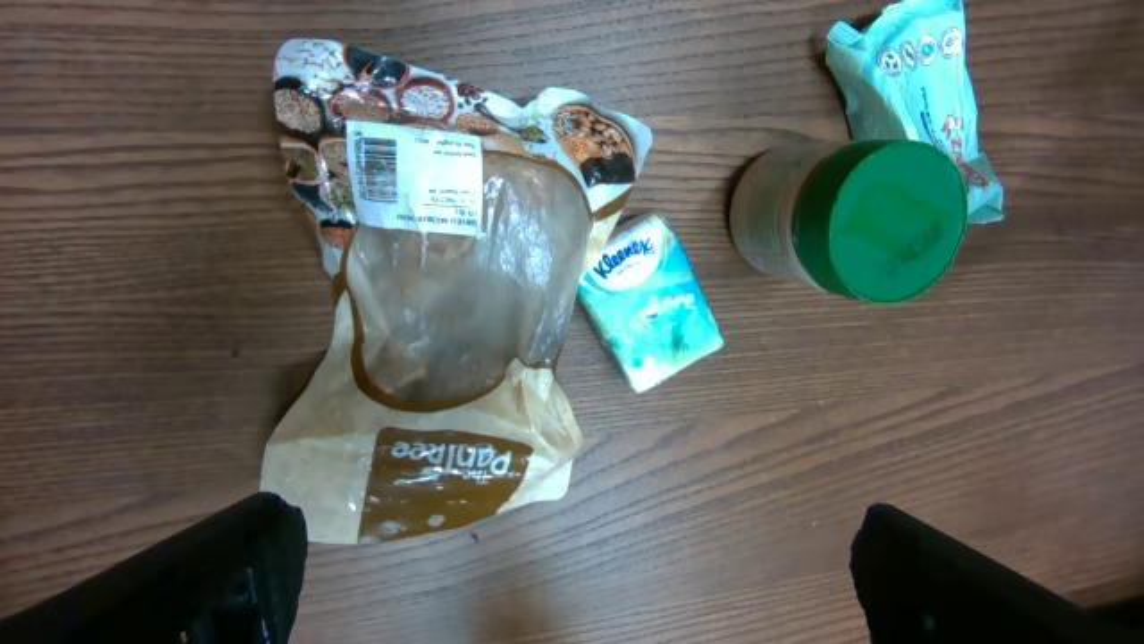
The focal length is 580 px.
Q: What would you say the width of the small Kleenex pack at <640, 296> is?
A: 5.2 cm
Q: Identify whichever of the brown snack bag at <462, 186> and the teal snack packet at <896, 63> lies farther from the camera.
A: the teal snack packet
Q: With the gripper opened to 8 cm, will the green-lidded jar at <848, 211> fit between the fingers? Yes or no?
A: yes
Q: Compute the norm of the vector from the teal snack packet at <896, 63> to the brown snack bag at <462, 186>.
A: 21.9 cm
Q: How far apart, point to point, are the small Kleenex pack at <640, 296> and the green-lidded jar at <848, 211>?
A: 9.5 cm
